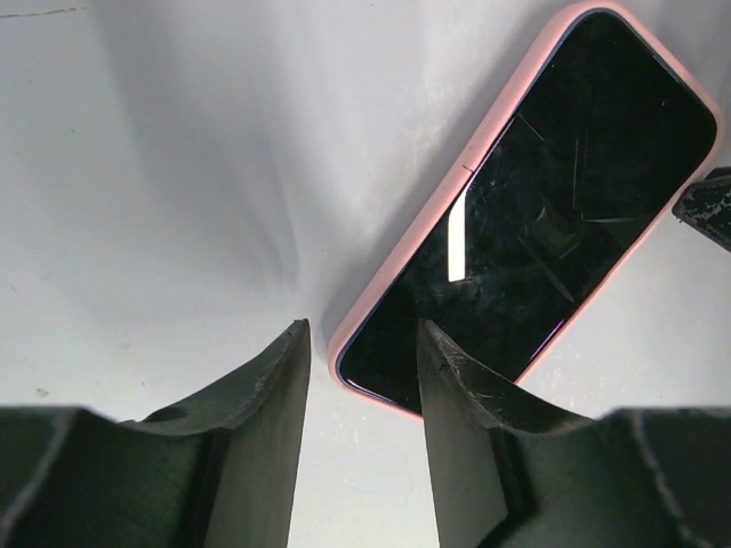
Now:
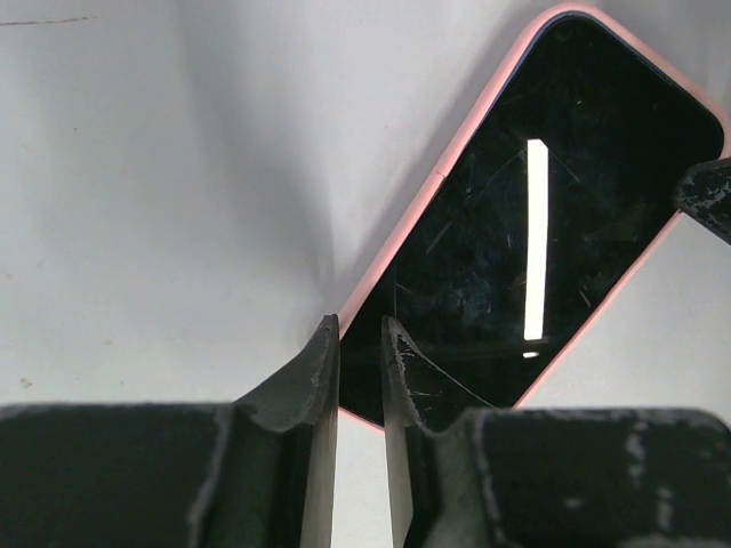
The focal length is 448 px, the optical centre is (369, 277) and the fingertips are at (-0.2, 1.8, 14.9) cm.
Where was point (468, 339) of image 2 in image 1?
[482, 321]
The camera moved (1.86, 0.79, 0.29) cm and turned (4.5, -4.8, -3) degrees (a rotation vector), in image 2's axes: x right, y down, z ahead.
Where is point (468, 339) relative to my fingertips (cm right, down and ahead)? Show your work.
Match in image 1: (482, 321)
Lens distortion: small
Without the rotation = (482, 321) rotated by (-4.5, 4.8, 3) degrees = (521, 366)
Disparity in x = 521 - 468 = 53 px
Pixels from centre = 521 - 369 = 152 px
Depth = (focal length × move right - pixels from centre × move ahead) / disparity = (448 × 1.86 - 152 × 0.29) / 53 = (833.28 - 44.08) / 53 = 789.2 / 53 = 14.9 cm
Right of the camera = (x - centre x) × depth / focal length = (468 - 369) × 14.9 / 448 = 3.3 cm
Down from the camera = (y - centre y) × depth / focal length = (339 - 277) × 14.9 / 448 = 2.1 cm
Offset = (right, down, depth) - fingertips = (3.3, 2.1, 14.9) - (-0.2, 1.8, 14.9) = (3.5, 0.3, 0.0) cm
Would the fingertips close on that exact spot? maybe
